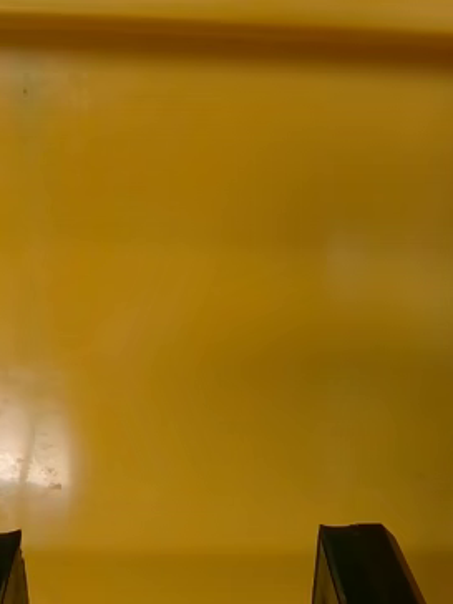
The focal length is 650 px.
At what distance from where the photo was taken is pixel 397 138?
0.241 m

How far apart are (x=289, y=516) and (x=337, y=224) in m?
0.137

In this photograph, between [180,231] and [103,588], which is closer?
[180,231]

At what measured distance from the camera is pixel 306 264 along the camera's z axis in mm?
257

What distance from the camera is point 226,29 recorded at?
0.560ft

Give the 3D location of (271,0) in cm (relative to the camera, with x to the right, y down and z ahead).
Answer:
(1.1, -7.6, 15.9)

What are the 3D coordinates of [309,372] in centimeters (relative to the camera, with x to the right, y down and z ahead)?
(3.4, 2.9, 27.6)

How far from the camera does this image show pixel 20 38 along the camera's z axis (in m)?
0.212

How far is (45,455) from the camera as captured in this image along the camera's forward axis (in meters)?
0.279

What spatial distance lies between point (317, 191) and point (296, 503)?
143 millimetres

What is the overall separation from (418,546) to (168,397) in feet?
0.468

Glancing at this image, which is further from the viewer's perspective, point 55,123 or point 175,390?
point 175,390

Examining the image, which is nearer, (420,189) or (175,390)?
(420,189)

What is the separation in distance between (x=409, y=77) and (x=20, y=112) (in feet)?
0.457

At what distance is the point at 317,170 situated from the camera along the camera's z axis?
0.794ft

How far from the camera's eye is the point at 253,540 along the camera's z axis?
0.308m

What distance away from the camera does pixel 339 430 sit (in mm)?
289
